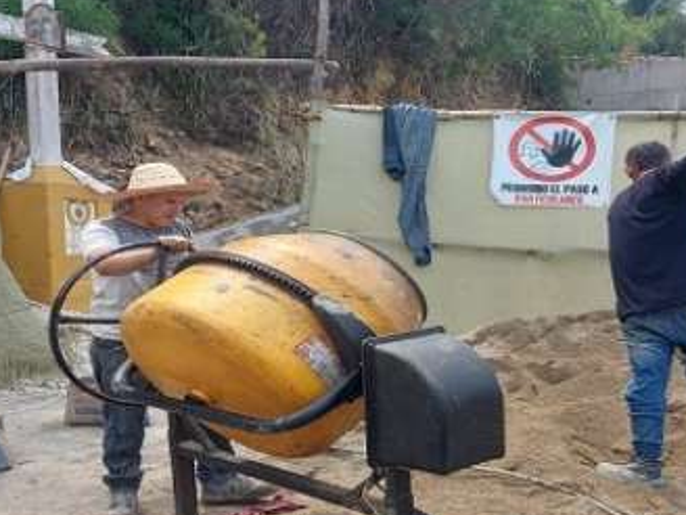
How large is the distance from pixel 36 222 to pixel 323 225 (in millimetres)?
2309

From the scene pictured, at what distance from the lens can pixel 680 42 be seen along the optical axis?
1351 inches

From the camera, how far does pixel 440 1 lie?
53.7ft

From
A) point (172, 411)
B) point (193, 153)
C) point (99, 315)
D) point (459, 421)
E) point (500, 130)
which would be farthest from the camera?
point (193, 153)

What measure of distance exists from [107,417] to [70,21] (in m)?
7.63

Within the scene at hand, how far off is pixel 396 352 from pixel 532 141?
5.04m

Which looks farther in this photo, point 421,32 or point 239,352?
point 421,32

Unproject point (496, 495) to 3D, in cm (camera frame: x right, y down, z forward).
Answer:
(63, 97, 450)

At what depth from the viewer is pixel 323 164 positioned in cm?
807

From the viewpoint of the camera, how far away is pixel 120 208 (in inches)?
168

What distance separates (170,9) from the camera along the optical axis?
13022 mm

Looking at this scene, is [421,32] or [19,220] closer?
[19,220]

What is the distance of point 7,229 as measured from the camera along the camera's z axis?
29.2 ft

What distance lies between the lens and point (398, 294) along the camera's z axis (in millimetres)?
3183

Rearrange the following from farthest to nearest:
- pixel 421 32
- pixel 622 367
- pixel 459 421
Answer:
pixel 421 32 > pixel 622 367 > pixel 459 421

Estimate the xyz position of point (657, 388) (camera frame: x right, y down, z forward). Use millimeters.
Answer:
(1346, 558, 4708)

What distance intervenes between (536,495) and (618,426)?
1.24 m

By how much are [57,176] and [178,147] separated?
3.99 m

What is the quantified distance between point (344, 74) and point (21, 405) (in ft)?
33.0

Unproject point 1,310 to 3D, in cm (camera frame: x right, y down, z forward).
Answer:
(-210, 33, 696)

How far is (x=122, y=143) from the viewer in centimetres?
1195

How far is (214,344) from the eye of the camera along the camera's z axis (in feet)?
9.54

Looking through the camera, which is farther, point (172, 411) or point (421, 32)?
point (421, 32)
